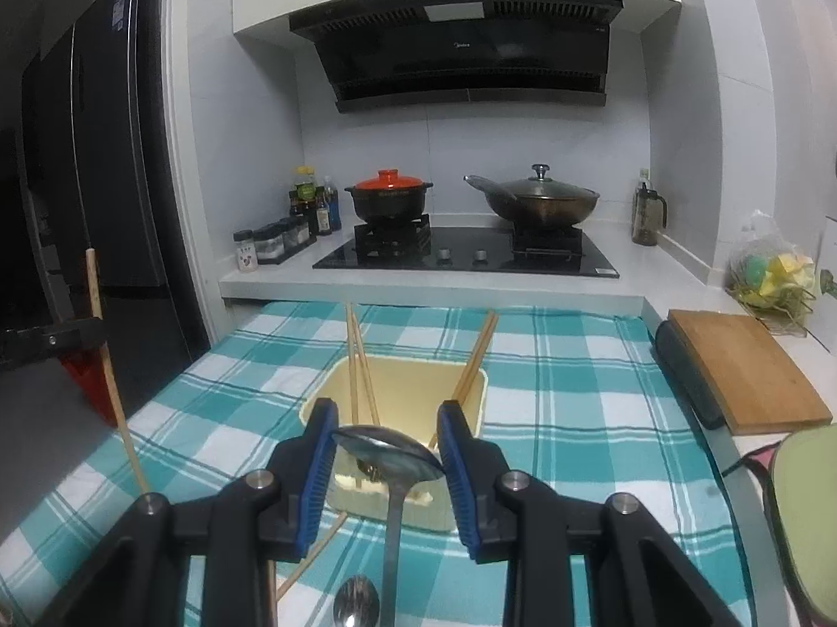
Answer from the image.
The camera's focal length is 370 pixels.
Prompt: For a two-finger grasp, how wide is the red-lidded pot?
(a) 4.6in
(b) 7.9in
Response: (b) 7.9in

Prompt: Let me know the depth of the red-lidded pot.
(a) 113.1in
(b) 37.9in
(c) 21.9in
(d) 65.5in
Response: (b) 37.9in

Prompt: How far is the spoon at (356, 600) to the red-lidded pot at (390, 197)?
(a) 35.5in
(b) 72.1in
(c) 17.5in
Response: (a) 35.5in

